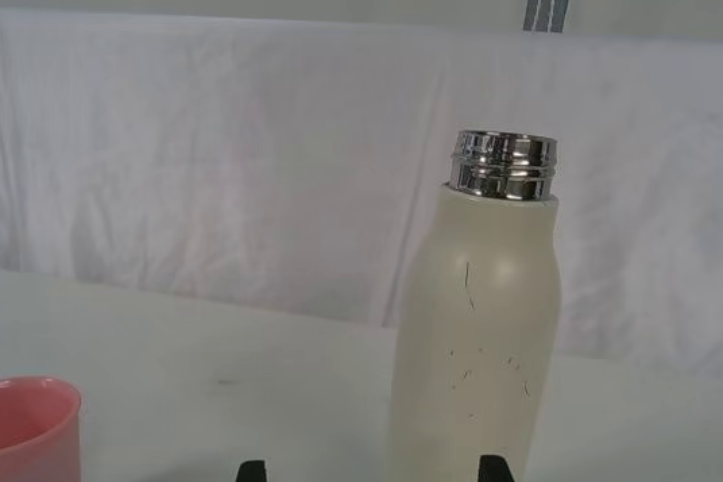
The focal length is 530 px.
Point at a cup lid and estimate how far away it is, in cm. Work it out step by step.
Pixel: (505, 166)
Edges: (453, 160), (554, 169)
Span in the image = √((554 - 453)² + (169 - 160)²) = 101 px
Actual span ≈ 3.7 cm
Distance from the camera = focal length × actual span / span in the image = 530 × 3.7 / 101 = 19.4 cm
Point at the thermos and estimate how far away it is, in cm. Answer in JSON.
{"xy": [470, 390], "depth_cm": 20.8}
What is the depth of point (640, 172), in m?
0.536
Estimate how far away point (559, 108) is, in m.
0.531
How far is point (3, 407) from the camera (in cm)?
27.9
